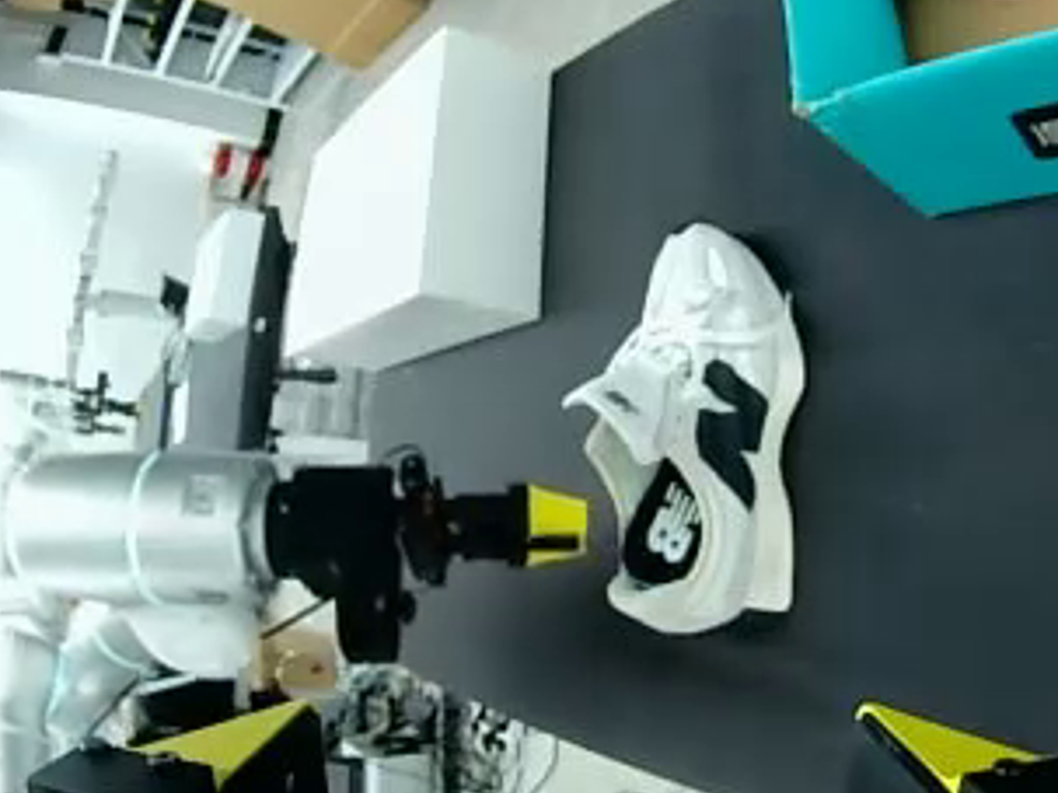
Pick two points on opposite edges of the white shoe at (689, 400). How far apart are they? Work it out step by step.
Actual size ≈ 25.8 cm
Edges: (657, 255), (736, 613)
Size in the image = √((736 − 657)² + (613 − 255)²) = 367 px
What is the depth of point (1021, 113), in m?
0.286
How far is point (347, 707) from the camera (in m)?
2.301
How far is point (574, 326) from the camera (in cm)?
69.2
